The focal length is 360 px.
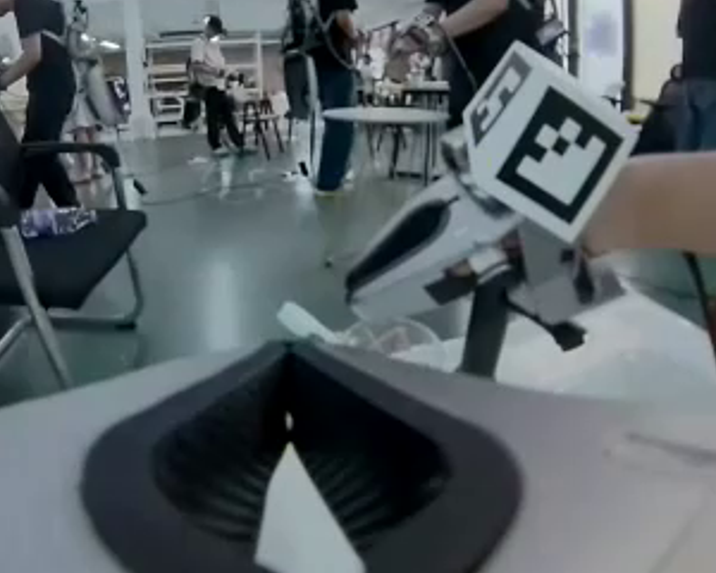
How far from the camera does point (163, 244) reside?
1659 mm

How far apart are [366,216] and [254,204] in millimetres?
734

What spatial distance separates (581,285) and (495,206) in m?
0.085

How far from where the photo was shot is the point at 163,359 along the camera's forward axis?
102.9 centimetres

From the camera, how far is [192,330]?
116.5 cm

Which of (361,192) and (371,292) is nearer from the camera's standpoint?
(371,292)

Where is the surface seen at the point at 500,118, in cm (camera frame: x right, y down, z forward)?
(7.0, -7.4, 15.7)

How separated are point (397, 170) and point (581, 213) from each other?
2.983 m

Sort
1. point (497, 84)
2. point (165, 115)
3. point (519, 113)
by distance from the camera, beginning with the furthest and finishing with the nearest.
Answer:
point (165, 115) > point (497, 84) > point (519, 113)

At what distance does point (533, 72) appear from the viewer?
14.0 cm

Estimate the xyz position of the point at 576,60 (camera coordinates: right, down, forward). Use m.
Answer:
(2.866, -2.505, 3.709)

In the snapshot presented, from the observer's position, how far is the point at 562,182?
16.0 cm

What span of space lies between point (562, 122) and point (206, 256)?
5.473 feet

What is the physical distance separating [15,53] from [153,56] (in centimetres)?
234.4

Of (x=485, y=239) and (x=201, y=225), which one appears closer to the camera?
(x=485, y=239)

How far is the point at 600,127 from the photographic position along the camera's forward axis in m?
0.146

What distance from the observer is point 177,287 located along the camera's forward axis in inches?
53.68

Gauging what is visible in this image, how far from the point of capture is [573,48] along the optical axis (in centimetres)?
365.3

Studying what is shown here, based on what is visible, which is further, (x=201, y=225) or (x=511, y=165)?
(x=201, y=225)

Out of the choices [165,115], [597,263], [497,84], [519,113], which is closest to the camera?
[519,113]

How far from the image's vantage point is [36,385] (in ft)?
2.651

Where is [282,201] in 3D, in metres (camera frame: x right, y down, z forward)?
(-0.488, -0.549, 2.311)

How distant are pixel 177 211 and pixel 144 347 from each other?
1.287m
